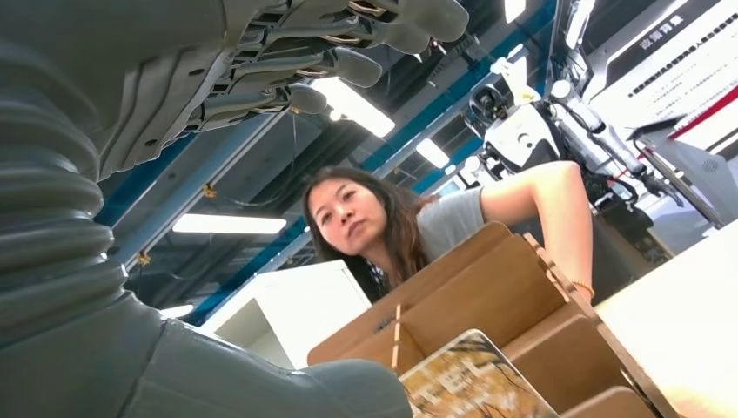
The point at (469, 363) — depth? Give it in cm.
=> Approx. 10.5 centimeters
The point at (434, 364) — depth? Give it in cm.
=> Approx. 10.7 centimeters
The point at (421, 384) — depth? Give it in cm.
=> Approx. 10.8 centimeters
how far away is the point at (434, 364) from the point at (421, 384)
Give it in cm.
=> Approx. 0.7 centimeters
